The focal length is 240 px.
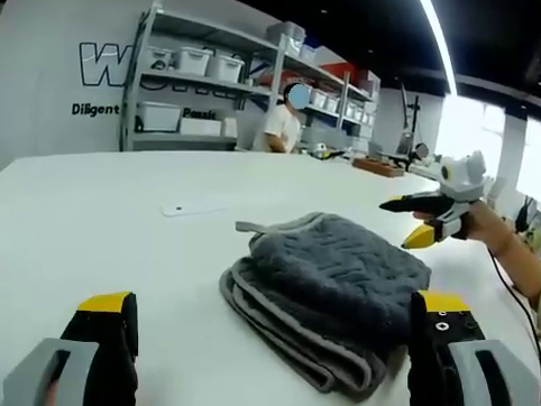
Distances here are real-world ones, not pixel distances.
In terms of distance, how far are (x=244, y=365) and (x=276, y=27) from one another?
3.357 m

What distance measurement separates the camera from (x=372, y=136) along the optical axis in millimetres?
5151

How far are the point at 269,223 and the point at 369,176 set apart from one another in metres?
0.887

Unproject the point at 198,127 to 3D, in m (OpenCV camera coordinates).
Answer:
(-0.746, -0.773, 2.281)

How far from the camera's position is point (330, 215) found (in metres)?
0.306

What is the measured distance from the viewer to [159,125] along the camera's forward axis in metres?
2.032

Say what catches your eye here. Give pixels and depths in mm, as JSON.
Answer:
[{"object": "white bench", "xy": [75, 247], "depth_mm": 219}]

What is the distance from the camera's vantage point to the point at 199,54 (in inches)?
69.21

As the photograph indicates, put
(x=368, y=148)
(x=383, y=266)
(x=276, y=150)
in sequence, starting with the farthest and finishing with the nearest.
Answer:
1. (x=368, y=148)
2. (x=276, y=150)
3. (x=383, y=266)

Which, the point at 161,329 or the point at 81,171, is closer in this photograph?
the point at 161,329

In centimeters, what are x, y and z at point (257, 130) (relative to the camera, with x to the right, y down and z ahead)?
(-11.4, -63.7, 203.1)

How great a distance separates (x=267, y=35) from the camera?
2.650 meters

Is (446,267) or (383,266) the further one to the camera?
(446,267)

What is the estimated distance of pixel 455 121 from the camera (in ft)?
14.695

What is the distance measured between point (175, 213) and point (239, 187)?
0.226m

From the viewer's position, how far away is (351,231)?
267 millimetres

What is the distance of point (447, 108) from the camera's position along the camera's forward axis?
4580 millimetres

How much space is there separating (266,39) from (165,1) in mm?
1474
